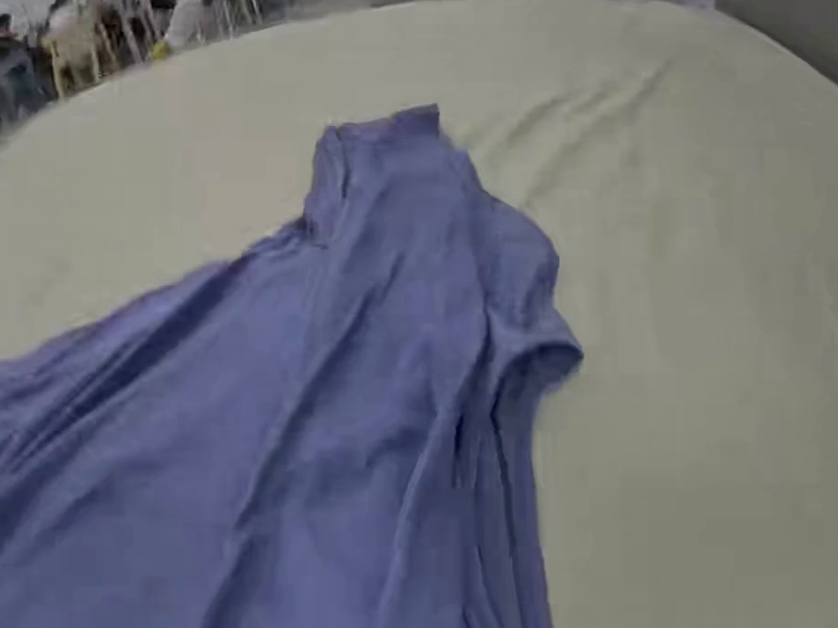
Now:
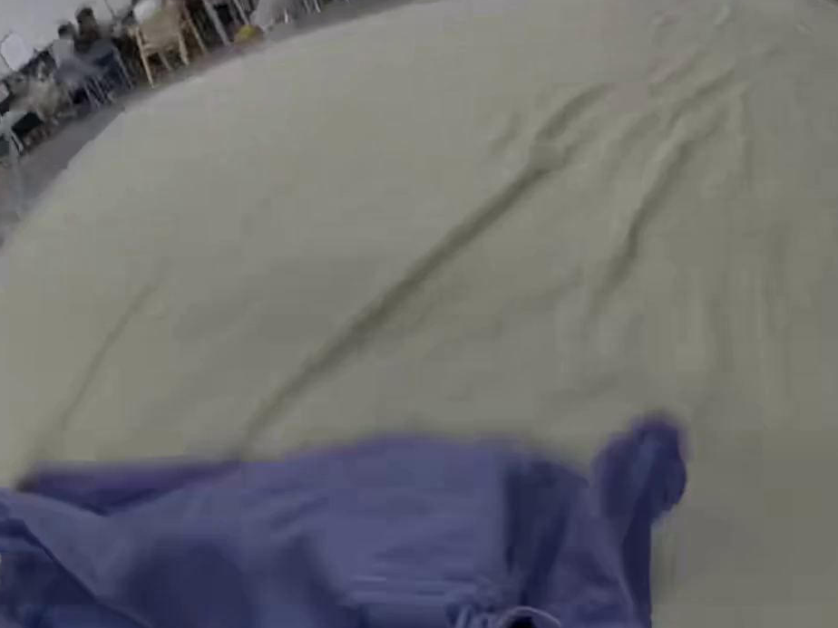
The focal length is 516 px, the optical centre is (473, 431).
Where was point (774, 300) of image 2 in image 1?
[674, 295]
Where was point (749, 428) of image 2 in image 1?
[653, 416]
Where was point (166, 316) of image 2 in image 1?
[67, 328]
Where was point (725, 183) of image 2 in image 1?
[625, 188]
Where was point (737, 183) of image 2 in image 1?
[637, 188]
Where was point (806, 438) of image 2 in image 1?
[711, 424]
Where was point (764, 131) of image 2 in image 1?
[665, 140]
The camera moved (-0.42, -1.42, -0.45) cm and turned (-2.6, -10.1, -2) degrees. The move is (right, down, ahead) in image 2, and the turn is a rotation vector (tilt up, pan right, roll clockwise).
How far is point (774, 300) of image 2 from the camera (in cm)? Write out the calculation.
Same point in image 1: (674, 295)
Lens distortion: too large to triangulate
Depth ≈ 30.4 cm
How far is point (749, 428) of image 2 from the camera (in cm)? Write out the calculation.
Same point in image 1: (653, 416)
Lens distortion: too large to triangulate
Depth ≈ 26.4 cm
